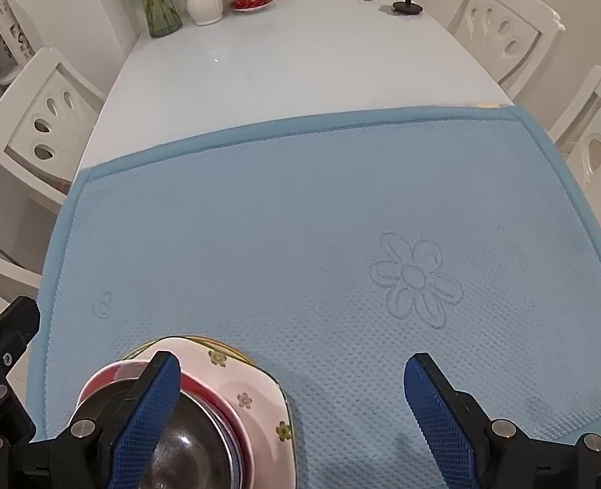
For the point at (x=207, y=179) and the floral white plate near (x=254, y=410), whose distance to the camera is larger?
Answer:
point at (x=207, y=179)
For the steel bowl near (x=184, y=475) and the white table near (x=285, y=52), whose distance to the camera is larger?
Answer:
white table
For the point at (x=146, y=163) and the point at (x=224, y=214), whose distance to the camera is larger?
Answer:
point at (x=146, y=163)
For the point at (x=397, y=134) and the blue mat near (x=285, y=227), whose distance to the camera is larger?
Answer:
point at (x=397, y=134)
For the point at (x=438, y=141) and the point at (x=462, y=17), whose distance to the camera is larger?
Answer:
point at (x=462, y=17)
